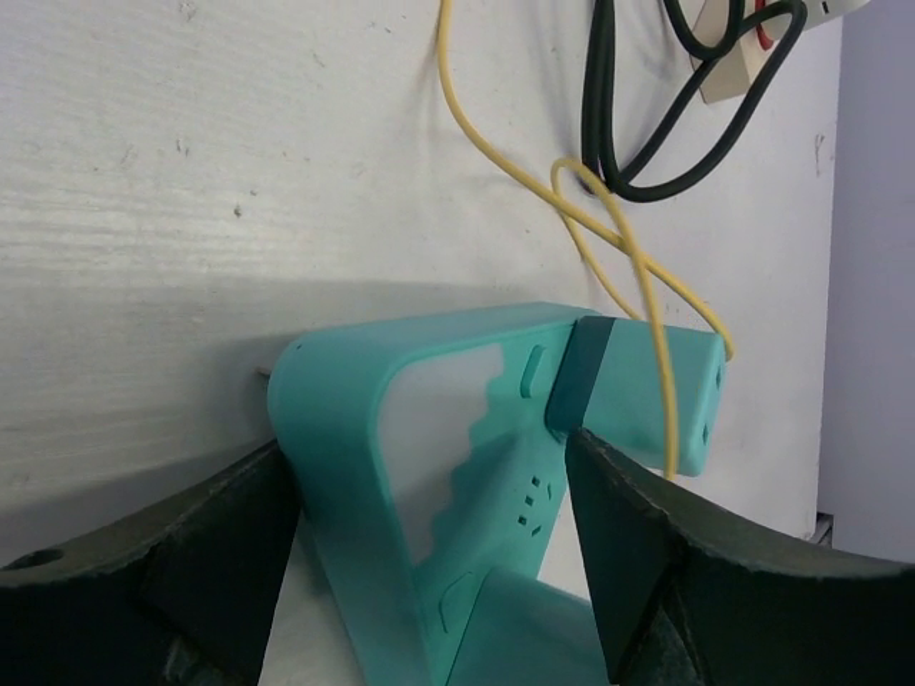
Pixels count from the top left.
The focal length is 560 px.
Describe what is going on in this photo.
Two black gripper fingers reach in from the bottom edge, around a teal plastic object with a pale grey panel. It is on a whitish, speckled surface. A thin yellow cord and a black cable run across the upper part of the view.
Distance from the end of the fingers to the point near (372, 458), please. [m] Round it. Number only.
0.05
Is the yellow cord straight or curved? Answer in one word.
Curved
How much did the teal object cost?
Can't tell from the photo.
